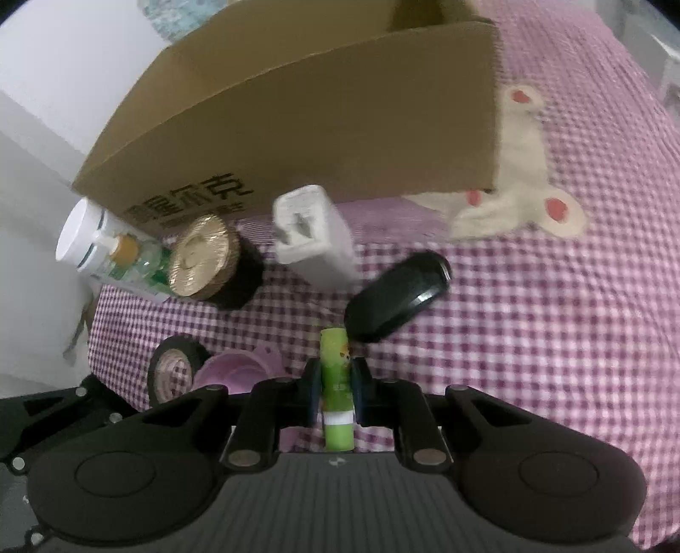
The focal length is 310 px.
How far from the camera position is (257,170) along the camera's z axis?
184mm

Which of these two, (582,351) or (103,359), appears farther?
(103,359)

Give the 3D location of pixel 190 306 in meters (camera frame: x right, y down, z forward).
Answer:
(-0.131, 0.015, 0.260)

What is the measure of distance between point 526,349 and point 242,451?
161mm

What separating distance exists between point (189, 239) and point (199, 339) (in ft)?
0.284

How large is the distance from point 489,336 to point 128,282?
10.04 inches

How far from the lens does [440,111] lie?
0.416ft

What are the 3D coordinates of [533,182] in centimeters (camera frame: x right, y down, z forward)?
(13.7, -7.5, 18.2)

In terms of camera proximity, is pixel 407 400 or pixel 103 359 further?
pixel 103 359

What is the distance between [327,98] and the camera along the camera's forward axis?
0.413ft

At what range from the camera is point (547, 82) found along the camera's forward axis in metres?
0.199

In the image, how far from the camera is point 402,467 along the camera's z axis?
0.055m

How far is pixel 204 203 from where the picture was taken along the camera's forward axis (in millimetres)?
227

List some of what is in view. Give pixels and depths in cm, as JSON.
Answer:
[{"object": "green tube", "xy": [337, 383], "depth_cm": 13.0}]

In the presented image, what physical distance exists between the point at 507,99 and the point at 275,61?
25.2cm

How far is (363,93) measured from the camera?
0.401 feet

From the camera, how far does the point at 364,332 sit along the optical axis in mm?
182
